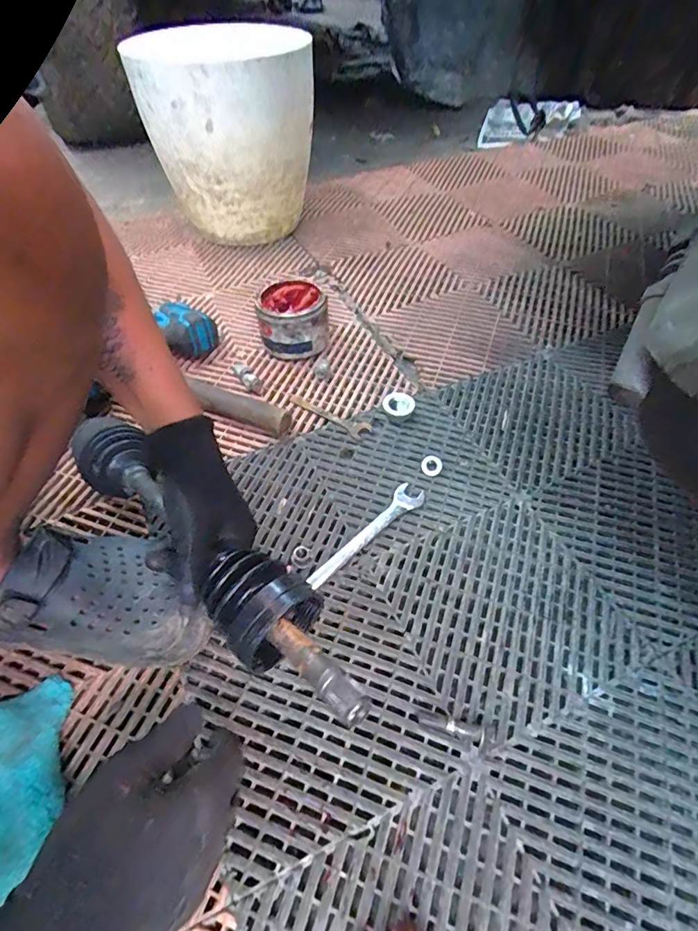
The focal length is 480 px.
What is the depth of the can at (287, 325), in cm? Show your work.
Opposite edges: (291, 279), (292, 361)
Real size parallel to the image plane: about 12.3 cm
Size in pixels = sqrt((292 - 291)^2 + (361 - 279)^2) = 82 px
Distance from the camera = focal length * real size / size in pixels = 480 * 12.3 / 82 = 72.0 cm
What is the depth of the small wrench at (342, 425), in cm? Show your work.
Opposite edges: (289, 399), (371, 431)
Real size parallel to the image plane: about 11.7 cm
Size in pixels = sqrt((371 - 289)^2 + (431 - 399)^2) = 88 px
Distance from the camera = focal length * real size / size in pixels = 480 * 11.7 / 88 = 63.8 cm
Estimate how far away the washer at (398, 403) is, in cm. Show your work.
Opposite edges: (381, 404), (415, 404)
Real size parallel to the image plane: about 4.4 cm
Size in pixels = 415 - 381 = 34 px
Distance from the camera = focal length * real size / size in pixels = 480 * 4.4 / 34 = 62.1 cm
